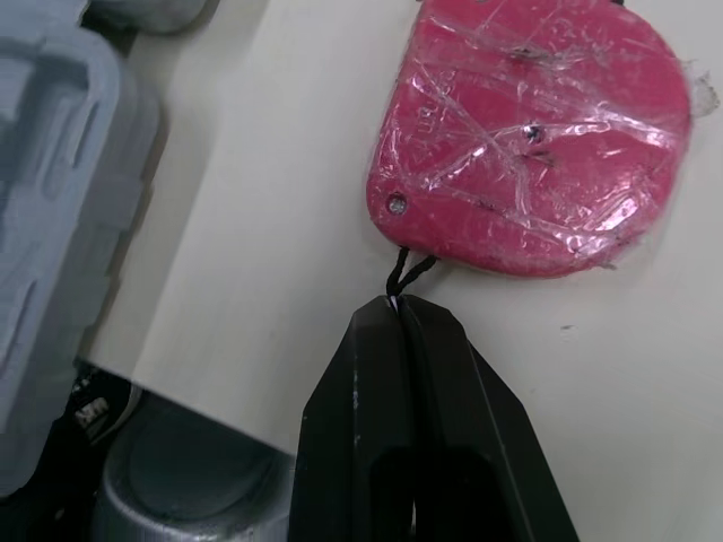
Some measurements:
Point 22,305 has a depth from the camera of 99 mm.
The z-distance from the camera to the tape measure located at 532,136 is 87 mm.
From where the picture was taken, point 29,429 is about 107 mm away.
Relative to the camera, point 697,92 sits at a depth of 92 mm.
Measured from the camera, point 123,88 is 97 mm away.
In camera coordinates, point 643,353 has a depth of 92 mm.
